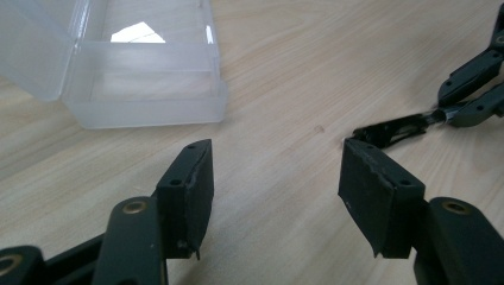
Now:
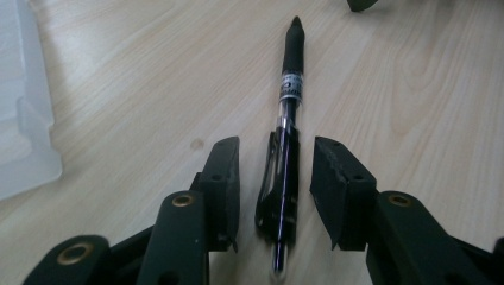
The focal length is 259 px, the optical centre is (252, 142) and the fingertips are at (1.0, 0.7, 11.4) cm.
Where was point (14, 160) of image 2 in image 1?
[191, 100]
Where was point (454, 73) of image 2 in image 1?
out of view
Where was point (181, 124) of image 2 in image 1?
[308, 111]
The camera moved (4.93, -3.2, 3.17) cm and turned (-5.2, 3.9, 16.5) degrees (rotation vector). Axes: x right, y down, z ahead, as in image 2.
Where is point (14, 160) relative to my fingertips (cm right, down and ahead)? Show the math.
Same point in image 1: (191, 100)
Lens distortion: small
Corrected for the turn = (191, 100) rotated by (5.2, -3.9, -16.5) degrees = (158, 97)
Parallax in x = 158 - 14 = 144 px
Pixels from centre = 158 - 252 = -94 px
Depth = (focal length × move right - pixels from centre × move ahead) / parallax = (259 × 4.93 - (-94) × 3.17) / 144 = (1276.87 - (-297.98)) / 144 = 1574.85 / 144 = 10.9 cm
Right of the camera = (x - centre x) × depth / focal length = (14 - 252) × 10.9 / 259 = -10.0 cm
Down from the camera = (y - centre y) × depth / focal length = (160 - 142) × 10.9 / 259 = 0.8 cm
From the fingertips = (right, down, depth) - fingertips = (-10.0, 0.8, 10.9) - (1.0, 0.7, 11.4) = (-11.0, 0.1, -0.5) cm
Between the fingers? no
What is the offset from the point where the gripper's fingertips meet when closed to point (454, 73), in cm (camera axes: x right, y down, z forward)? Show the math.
Same point in image 1: out of view, so can't triangulate
Depth ≈ 16.2 cm
Right of the camera ≈ 12.8 cm
Down from the camera ≈ -4.4 cm
From the fingertips = (right, down, depth) - fingertips = (12.8, -4.4, 16.2) - (1.0, 0.7, 11.4) = (11.8, -5.1, 4.8) cm
Between the fingers? no
